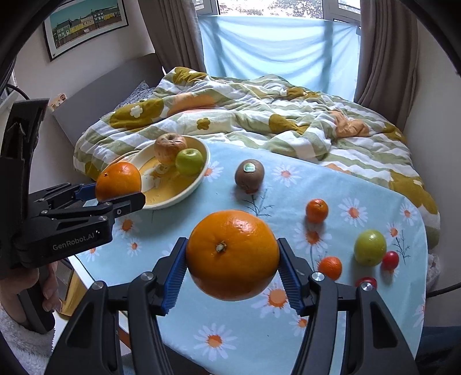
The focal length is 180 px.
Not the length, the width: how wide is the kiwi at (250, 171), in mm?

~46 millimeters.

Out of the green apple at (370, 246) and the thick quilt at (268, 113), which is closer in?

The green apple.

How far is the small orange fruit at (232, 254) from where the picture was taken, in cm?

~8.5 centimeters.

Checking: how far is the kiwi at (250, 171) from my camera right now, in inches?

~11.2 inches.

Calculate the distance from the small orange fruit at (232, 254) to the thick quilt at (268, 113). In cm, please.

~74.7 centimeters.

